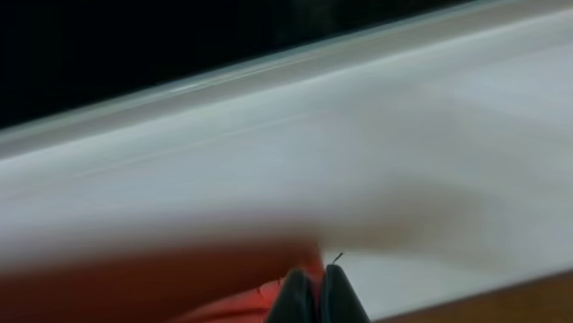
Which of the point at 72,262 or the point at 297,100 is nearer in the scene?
the point at 297,100

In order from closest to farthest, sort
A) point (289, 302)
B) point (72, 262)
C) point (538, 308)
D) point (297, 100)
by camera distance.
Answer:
point (289, 302)
point (297, 100)
point (72, 262)
point (538, 308)

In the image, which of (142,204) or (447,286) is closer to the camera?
(142,204)

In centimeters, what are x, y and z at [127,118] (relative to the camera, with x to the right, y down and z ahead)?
(-11.6, -3.2, 30.7)

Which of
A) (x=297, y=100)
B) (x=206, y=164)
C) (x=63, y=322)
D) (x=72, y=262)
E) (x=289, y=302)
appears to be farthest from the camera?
(x=63, y=322)

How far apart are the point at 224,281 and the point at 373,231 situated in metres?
0.166

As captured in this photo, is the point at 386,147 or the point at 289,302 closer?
the point at 289,302

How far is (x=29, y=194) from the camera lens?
335mm

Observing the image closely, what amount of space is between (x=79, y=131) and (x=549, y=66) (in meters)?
0.365

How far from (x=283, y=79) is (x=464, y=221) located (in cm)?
26.3

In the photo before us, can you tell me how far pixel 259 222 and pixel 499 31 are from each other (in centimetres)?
25.7

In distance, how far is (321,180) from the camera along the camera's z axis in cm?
36.3

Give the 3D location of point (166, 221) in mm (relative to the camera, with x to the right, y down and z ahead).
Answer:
(-106, 52, 374)

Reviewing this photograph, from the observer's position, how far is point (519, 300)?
50.8cm

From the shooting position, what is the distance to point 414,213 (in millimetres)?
409

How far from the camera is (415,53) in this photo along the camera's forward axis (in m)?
0.292

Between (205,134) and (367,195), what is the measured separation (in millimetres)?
161

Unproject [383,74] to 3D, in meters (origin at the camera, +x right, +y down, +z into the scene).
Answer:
(0.073, -0.065, 0.298)

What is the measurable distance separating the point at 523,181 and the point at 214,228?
307mm

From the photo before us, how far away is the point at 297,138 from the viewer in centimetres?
32.9

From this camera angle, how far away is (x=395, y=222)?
0.414m

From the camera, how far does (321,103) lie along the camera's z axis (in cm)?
31.0

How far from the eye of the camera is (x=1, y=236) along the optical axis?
0.362 m
